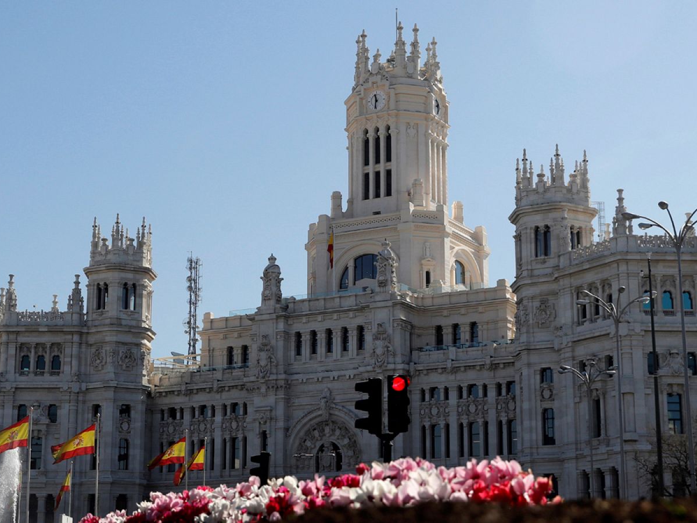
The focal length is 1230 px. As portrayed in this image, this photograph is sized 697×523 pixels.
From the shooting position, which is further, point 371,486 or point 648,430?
point 648,430

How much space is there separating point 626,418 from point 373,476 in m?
59.0

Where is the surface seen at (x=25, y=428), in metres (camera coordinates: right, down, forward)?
(-20.81, 10.77, 78.85)

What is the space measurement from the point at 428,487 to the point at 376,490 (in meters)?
0.94

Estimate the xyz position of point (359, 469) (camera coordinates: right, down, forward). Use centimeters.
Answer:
(21, 380, 2249)

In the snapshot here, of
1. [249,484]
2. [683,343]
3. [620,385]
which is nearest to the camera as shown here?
[249,484]

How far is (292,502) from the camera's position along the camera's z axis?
73.7 ft

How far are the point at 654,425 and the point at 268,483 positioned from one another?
2103 inches

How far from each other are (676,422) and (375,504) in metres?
62.7

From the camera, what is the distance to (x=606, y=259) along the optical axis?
264 ft

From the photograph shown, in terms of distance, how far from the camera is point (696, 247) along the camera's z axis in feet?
263

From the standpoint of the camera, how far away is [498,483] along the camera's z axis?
19559 mm

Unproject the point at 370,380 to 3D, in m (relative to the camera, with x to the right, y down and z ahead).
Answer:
(0.49, 2.68, 27.67)

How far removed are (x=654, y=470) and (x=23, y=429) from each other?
3939 cm

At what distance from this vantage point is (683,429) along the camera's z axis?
77176mm

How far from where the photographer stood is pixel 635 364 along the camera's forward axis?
78211mm

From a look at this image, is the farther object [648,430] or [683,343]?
[648,430]

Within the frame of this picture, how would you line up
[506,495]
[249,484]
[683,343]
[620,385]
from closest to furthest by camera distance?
[506,495], [249,484], [683,343], [620,385]

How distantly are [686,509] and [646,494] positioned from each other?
6677 cm

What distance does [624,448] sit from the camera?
7346 centimetres

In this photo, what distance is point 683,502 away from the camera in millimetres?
14806

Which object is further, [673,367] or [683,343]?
[673,367]

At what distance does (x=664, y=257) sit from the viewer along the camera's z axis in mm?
79091
